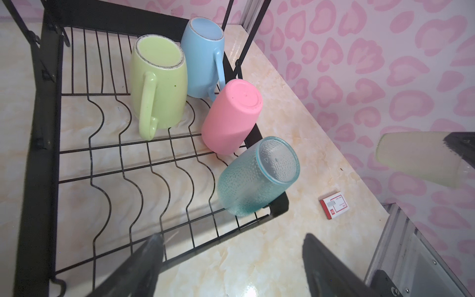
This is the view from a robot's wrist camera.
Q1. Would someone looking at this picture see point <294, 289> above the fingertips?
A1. no

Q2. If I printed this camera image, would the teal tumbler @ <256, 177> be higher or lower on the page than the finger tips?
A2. higher

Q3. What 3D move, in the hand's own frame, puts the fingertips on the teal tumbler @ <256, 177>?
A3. 2.8 cm right, 2.3 cm down and 8.9 cm forward

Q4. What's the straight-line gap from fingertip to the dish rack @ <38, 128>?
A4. 23.0 cm

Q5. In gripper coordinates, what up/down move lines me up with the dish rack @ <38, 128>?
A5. 2.7 cm up

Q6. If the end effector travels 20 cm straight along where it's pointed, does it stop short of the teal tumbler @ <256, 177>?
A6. no

